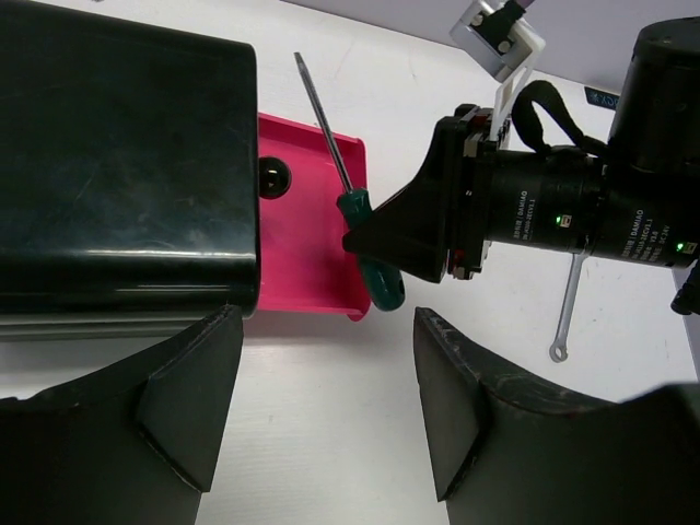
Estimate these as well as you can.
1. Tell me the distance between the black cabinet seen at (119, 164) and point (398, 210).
Roughly 0.167 m.
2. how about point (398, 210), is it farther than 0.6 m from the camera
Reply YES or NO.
NO.
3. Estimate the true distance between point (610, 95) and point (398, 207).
Roughly 0.666 m.
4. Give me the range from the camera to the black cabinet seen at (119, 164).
Roughly 0.237 m.
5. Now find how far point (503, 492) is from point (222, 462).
Roughly 0.371 m.
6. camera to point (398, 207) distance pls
Roughly 0.278 m.
